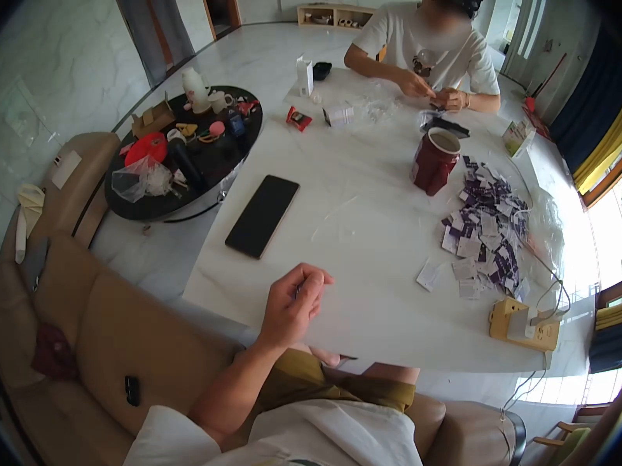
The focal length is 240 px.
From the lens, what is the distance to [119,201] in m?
1.749

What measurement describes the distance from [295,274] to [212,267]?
17.0cm

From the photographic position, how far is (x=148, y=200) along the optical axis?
2079 mm

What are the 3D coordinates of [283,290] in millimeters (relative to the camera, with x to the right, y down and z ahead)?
(-34, 72, 292)

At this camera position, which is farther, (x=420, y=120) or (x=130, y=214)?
(x=130, y=214)

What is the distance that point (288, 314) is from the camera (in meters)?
0.279

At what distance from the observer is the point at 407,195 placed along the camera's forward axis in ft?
1.468

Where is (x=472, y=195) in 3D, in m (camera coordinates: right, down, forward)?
(0.350, -0.080, 0.424)

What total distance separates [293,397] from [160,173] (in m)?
0.962

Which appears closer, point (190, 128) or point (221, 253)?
point (221, 253)

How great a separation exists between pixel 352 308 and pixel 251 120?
3.328 feet

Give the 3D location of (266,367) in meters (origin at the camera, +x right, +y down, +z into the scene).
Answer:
(-0.063, 0.193, 0.298)

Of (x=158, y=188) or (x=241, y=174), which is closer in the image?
(x=241, y=174)

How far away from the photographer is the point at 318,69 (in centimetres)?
62.9

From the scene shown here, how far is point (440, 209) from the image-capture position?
0.425m

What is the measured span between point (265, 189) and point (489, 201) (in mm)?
472

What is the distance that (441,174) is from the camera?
1.234ft

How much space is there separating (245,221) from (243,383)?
27.3cm

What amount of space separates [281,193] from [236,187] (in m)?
0.097

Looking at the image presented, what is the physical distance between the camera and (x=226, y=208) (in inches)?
17.09

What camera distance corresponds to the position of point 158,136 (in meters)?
1.034

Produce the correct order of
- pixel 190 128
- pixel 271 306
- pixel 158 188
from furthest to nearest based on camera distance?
pixel 190 128 > pixel 158 188 > pixel 271 306

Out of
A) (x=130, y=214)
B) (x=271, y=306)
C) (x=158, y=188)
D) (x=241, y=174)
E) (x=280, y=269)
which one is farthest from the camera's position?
(x=130, y=214)
